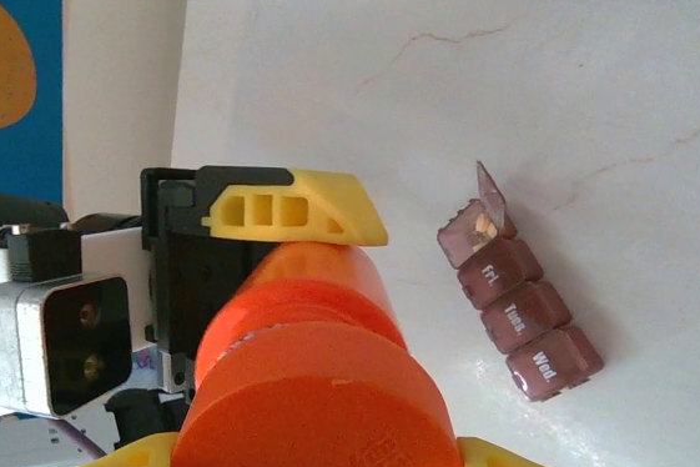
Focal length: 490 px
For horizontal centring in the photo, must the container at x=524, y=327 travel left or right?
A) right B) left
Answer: B
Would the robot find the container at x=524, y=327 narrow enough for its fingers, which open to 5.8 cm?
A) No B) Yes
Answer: B
